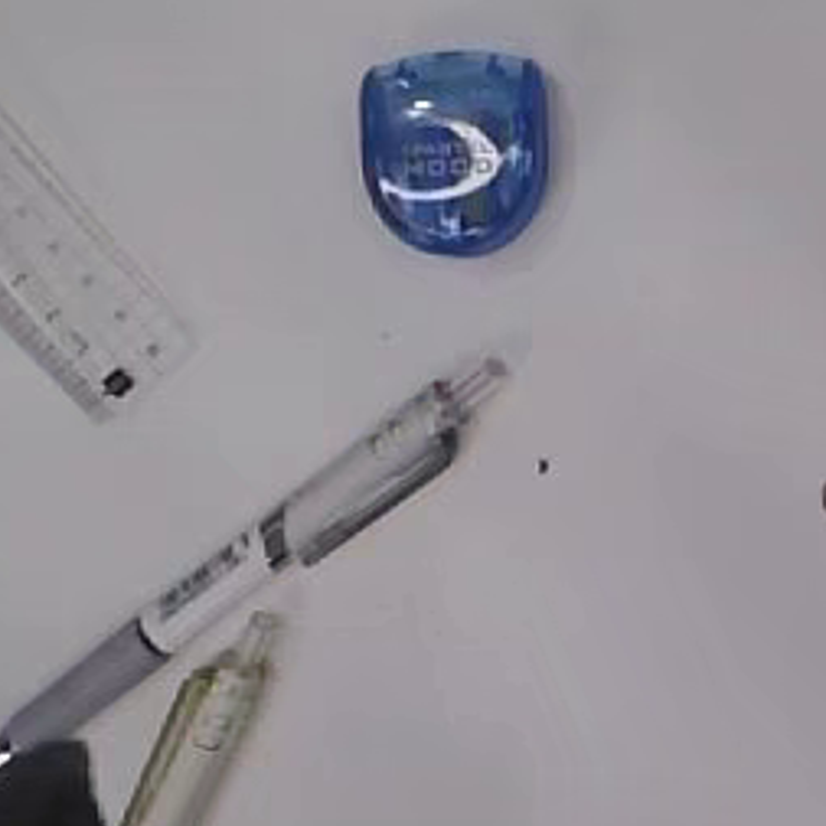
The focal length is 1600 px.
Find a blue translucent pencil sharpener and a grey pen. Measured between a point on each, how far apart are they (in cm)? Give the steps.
Blue translucent pencil sharpener: pixel (448, 122), depth ≈ 31.5 cm
Grey pen: pixel (413, 442), depth ≈ 33.1 cm
Gap across the image ≈ 6.3 cm
Depth gap = 33.1 - 31.5 = 1.6 cm
Straight-line distance = √(gap across the image² + depth gap²) = √(6.3² + 1.6²) = 6.5 cm
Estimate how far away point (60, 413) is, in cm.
35.2
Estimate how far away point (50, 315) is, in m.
0.349
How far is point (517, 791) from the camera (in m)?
0.344
